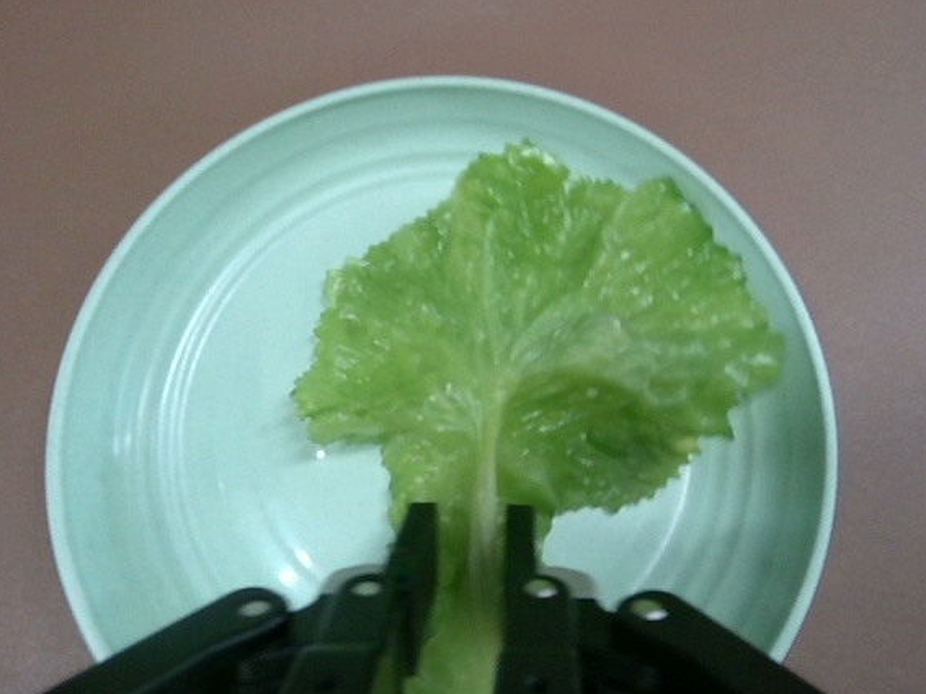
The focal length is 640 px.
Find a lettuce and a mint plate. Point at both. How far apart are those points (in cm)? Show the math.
Lettuce: pixel (536, 338), depth ≈ 17.3 cm
Mint plate: pixel (177, 417), depth ≈ 16.6 cm
Gap across the image ≈ 9.7 cm
Depth gap = 17.3 − 16.6 = 0.7 cm
Total distance = √(gap across the image² + depth gap²) = √(9.7² + 0.7²) = 9.7 cm
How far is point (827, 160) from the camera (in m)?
0.234
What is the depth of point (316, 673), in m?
0.089
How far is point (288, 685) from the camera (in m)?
0.087
